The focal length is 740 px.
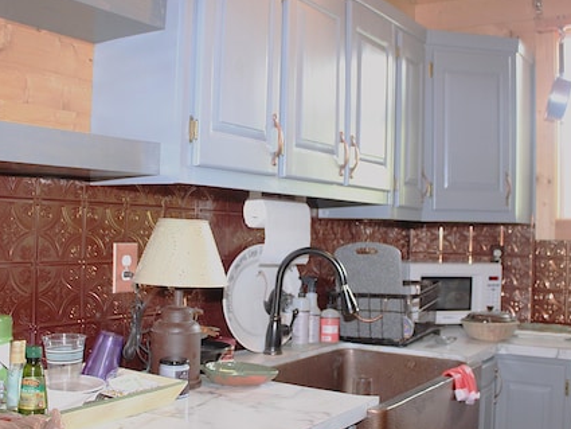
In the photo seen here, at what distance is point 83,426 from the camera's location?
4.99ft

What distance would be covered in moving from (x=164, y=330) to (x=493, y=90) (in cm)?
202

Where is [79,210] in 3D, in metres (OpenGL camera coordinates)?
(-0.53, 0.01, -1.92)

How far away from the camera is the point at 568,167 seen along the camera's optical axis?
11.6 ft

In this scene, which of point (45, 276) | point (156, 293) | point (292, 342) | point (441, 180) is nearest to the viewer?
point (45, 276)

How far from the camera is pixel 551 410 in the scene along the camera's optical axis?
9.25 ft

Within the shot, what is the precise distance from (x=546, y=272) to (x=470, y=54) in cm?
108

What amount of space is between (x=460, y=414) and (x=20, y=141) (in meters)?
1.64

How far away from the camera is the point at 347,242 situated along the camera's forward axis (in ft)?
10.5

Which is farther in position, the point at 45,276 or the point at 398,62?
the point at 398,62

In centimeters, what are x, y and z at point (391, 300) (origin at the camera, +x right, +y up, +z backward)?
(39, -32, -273)

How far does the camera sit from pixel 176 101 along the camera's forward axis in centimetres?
181

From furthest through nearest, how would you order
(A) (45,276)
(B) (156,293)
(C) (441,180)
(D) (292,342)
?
(C) (441,180)
(D) (292,342)
(B) (156,293)
(A) (45,276)

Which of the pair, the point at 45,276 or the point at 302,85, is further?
the point at 302,85

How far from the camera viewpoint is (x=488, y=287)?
10.8ft

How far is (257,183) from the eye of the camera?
6.80ft

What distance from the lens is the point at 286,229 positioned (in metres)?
2.61

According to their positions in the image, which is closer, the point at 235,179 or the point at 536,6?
the point at 235,179

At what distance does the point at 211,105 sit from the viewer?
1.87 metres

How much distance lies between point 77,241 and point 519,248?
232 centimetres

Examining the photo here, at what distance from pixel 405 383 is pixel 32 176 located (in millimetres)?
1480

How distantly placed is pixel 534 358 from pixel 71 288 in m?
1.82

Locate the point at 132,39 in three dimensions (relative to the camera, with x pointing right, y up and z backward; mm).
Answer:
(-394, 449, -1898)
